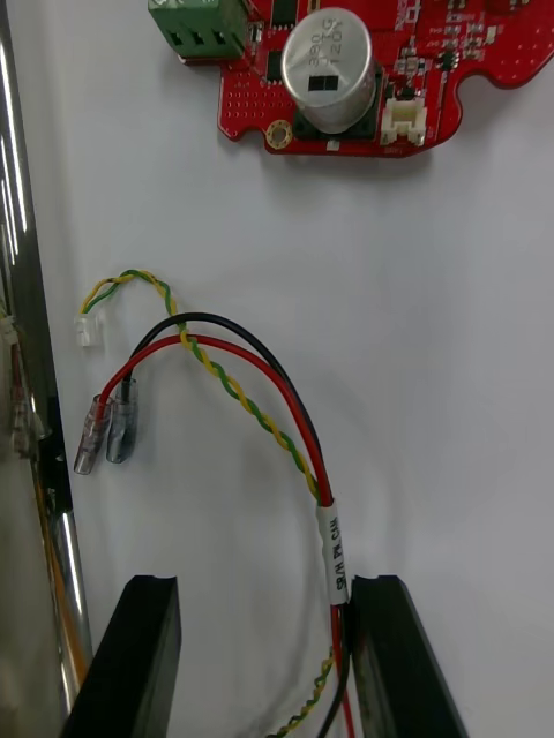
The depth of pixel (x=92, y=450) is 0.125 metres.
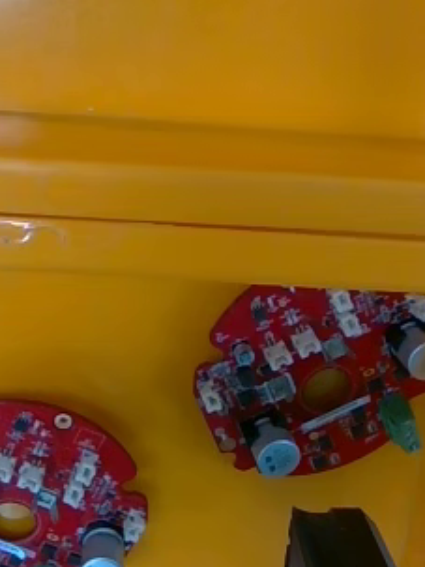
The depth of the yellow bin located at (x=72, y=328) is 0.266 metres.
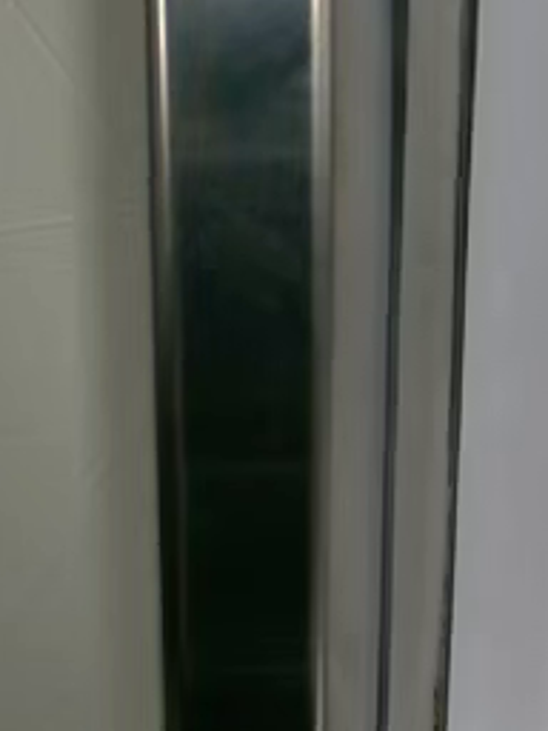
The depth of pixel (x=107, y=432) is 0.103 metres.
